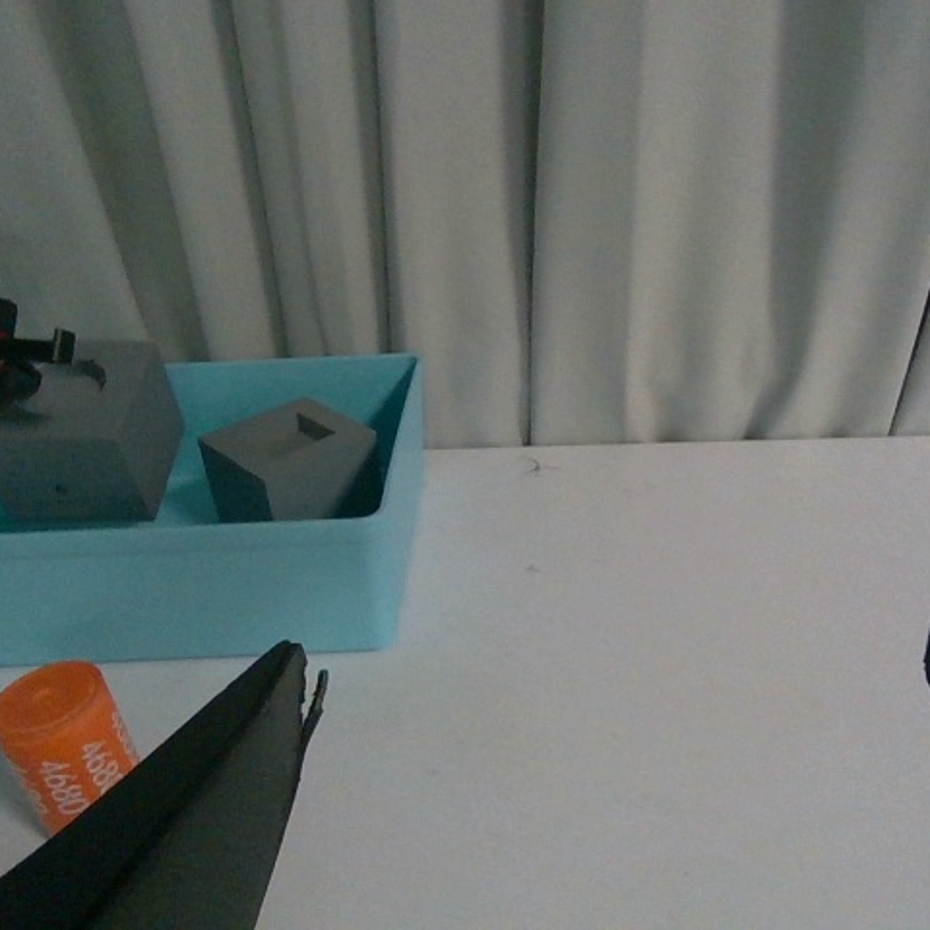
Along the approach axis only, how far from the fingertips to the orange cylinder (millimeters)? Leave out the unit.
152
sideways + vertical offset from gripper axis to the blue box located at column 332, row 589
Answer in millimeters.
left: 118, down: 207
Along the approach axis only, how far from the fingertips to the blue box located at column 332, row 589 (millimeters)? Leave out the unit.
272
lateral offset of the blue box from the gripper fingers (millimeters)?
left: 118
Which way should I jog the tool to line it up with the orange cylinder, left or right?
left
